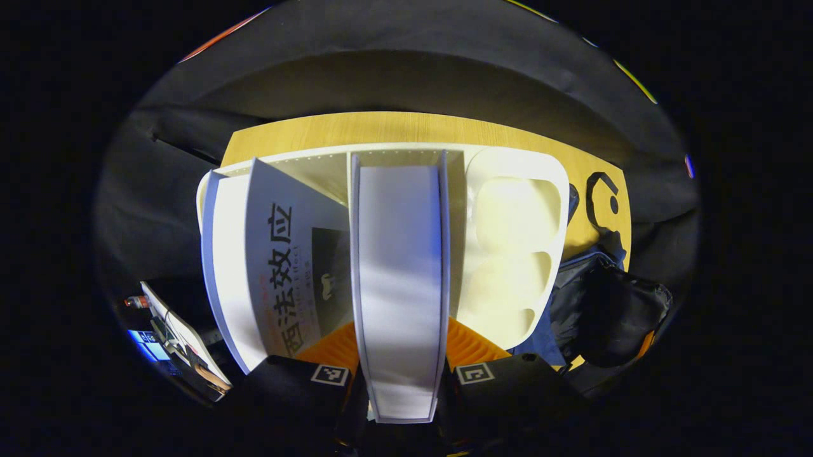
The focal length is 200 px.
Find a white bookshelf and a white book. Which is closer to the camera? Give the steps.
White bookshelf: pixel (514, 254), depth ≈ 13.2 cm
White book: pixel (401, 254), depth ≈ 8.7 cm
Comparison: 8.7 < 13.2
Closer: white book
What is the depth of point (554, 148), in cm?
29.6
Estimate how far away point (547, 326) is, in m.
0.269
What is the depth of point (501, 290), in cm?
14.4
